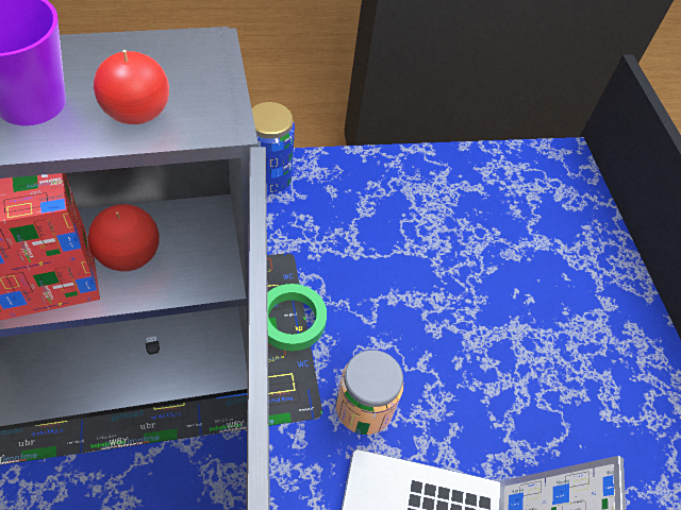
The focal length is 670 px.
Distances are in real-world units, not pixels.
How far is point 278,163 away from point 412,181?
268 millimetres

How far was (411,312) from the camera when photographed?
3.604 feet

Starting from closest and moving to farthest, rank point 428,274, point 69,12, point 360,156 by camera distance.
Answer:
point 428,274 → point 360,156 → point 69,12

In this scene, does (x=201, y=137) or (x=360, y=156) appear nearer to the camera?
(x=201, y=137)

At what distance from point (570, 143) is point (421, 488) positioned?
78.7 cm

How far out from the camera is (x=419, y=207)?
1.230 metres

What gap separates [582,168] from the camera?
4.358 feet

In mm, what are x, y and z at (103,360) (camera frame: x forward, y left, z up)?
(982, 345, -154)

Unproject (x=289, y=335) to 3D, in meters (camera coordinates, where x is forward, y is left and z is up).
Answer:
(1.024, 0.077, -0.122)

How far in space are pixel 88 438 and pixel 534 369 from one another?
669 mm

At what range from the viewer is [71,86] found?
59.6 centimetres

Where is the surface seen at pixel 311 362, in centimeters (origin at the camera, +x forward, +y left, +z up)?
(102.8, 4.5, -16.5)

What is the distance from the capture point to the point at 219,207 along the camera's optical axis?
2.785ft

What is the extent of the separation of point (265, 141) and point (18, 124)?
567 mm

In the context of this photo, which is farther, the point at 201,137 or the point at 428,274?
the point at 428,274

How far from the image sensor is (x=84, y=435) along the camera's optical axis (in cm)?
93.2

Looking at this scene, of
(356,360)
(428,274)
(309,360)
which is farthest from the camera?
(428,274)

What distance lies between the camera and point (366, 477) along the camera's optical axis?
3.034 feet

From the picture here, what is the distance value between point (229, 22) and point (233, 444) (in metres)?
1.886

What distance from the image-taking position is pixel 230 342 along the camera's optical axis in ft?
3.338

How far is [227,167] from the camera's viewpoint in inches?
32.34

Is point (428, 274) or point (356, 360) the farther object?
point (428, 274)

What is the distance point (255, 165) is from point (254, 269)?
0.105 meters
